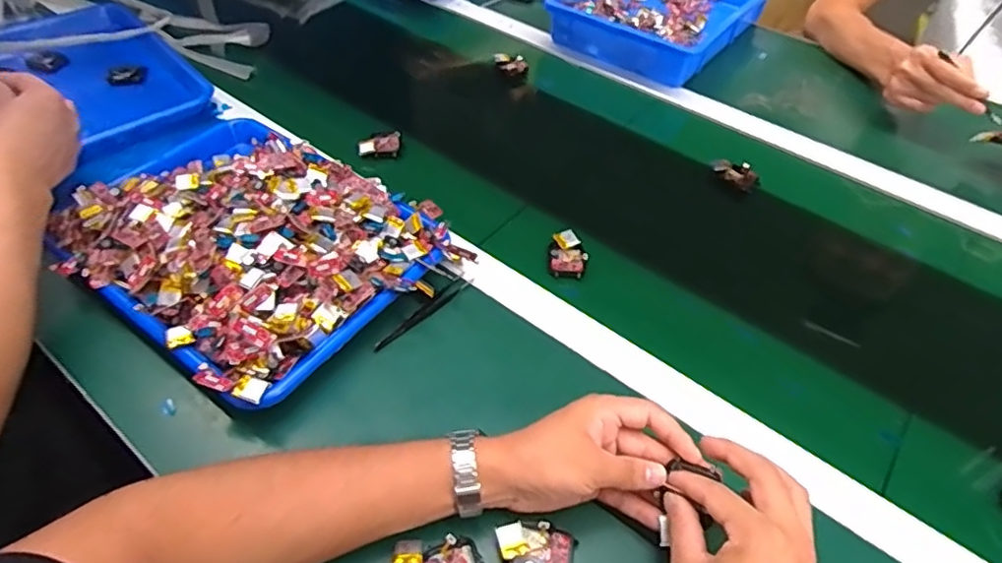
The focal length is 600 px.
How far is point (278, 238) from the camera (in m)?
0.540
